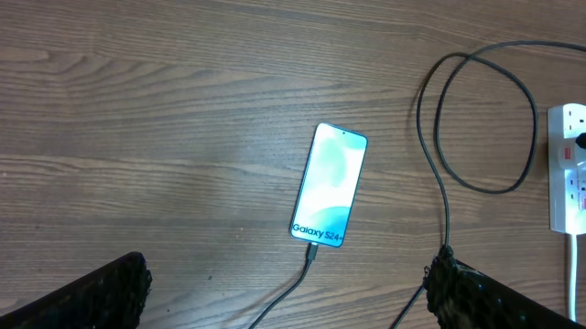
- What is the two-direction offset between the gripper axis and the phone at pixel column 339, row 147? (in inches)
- It's 2.4 in to the right and 3.3 in down.
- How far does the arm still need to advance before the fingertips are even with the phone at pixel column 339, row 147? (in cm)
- Roughly 30.4 cm.
